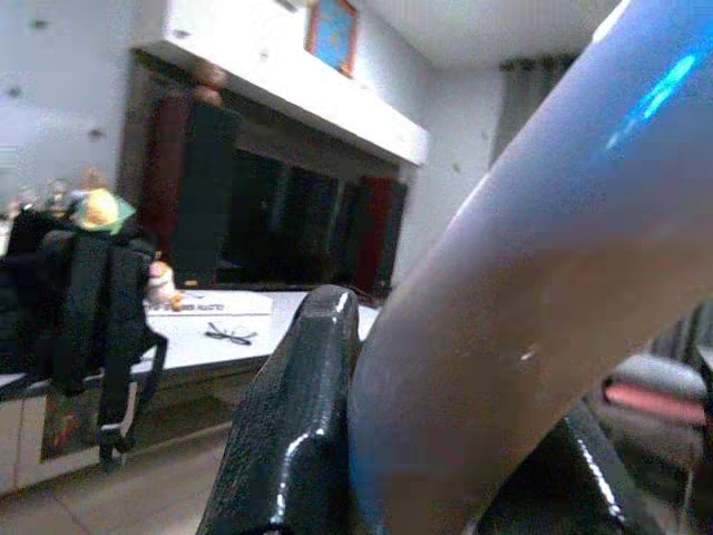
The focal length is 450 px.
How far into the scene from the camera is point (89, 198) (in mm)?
725

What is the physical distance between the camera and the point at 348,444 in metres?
0.062

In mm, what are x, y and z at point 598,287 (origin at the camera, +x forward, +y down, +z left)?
(68, 3, -36)

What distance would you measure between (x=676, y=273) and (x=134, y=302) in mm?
799

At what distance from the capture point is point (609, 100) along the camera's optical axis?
6.6cm

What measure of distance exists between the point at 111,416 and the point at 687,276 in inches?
32.78

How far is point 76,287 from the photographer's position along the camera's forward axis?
68.0 centimetres

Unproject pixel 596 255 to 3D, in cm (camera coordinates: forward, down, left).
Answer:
(6.6, -0.1, -3.5)

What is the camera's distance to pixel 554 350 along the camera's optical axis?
0.240 feet

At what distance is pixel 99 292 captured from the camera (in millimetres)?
714

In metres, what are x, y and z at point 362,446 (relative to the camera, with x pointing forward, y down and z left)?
(0.063, 0.025, -0.001)

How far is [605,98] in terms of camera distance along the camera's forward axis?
0.066 m

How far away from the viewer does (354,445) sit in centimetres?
6.2

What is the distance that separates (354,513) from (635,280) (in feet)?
0.169

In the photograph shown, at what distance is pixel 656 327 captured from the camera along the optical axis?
0.073 meters

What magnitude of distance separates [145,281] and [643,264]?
0.822 metres

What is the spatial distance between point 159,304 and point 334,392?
3.062ft

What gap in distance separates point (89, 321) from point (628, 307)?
770mm
